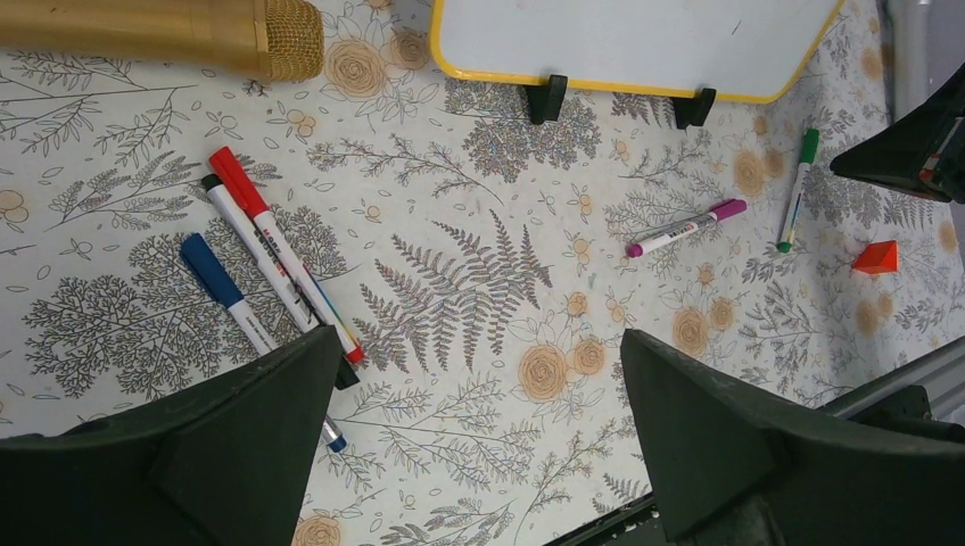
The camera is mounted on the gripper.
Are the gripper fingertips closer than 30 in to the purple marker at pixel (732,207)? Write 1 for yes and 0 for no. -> 1
